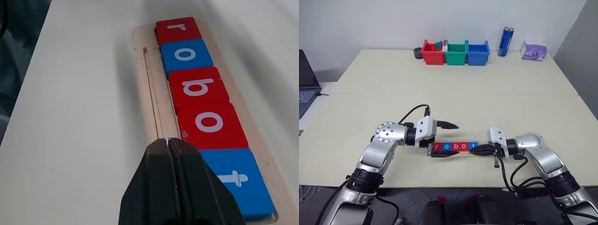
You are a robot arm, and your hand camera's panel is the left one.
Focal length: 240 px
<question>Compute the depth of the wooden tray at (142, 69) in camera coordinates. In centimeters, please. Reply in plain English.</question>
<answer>The camera is separated from the wooden tray at (142, 69) by 15.9cm.</answer>
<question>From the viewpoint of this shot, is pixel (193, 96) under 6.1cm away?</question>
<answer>no</answer>
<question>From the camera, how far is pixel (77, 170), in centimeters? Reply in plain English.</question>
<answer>The estimated depth of pixel (77, 170) from the camera is 12.6cm.</answer>
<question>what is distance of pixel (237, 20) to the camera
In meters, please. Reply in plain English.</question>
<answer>Seen from the camera, pixel (237, 20) lies at a depth of 0.219m.</answer>
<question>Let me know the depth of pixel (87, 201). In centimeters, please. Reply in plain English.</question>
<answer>From where the picture was taken, pixel (87, 201) is about 11.4cm away.</answer>
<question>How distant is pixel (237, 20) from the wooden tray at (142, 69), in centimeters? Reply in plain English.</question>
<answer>Between the wooden tray at (142, 69) and pixel (237, 20), the distance is 11.6cm.</answer>
